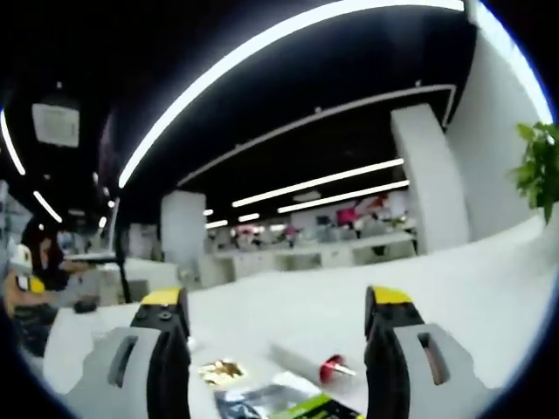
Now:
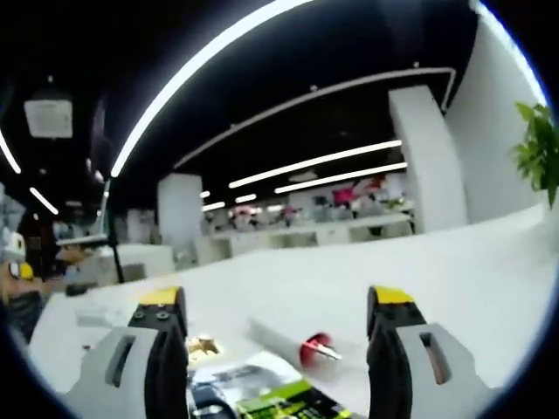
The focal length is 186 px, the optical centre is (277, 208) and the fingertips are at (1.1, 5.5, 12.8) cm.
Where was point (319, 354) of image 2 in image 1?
[336, 372]
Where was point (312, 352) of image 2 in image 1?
[330, 371]
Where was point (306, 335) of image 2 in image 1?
[324, 357]
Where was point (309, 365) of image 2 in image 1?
[327, 381]
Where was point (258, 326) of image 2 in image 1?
[278, 349]
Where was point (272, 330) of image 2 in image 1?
[292, 352]
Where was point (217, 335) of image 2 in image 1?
[239, 358]
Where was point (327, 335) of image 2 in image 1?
[342, 356]
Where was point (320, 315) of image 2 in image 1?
[331, 337]
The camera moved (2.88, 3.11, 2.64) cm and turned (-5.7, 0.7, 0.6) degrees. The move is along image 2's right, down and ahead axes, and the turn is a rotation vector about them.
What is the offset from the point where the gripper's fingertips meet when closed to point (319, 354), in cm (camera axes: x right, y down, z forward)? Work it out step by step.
In image 1: (336, 372)
Lens distortion: too large to triangulate
Depth by eye ≈ 14.0 cm
Right of the camera ≈ 4.1 cm
Down from the camera ≈ 14.7 cm
From the fingertips = (right, down, depth) − fingertips = (4.1, 14.7, 14.0) − (1.1, 5.5, 12.8) = (3.0, 9.2, 1.2) cm
Between the fingers? no
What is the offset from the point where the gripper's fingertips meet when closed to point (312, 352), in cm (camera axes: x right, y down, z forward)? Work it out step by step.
In image 1: (330, 371)
Lens distortion: too large to triangulate
Depth by eye ≈ 14.5 cm
Right of the camera ≈ 3.5 cm
Down from the camera ≈ 14.7 cm
From the fingertips = (right, down, depth) − fingertips = (3.5, 14.7, 14.5) − (1.1, 5.5, 12.8) = (2.4, 9.2, 1.7) cm
Between the fingers? no
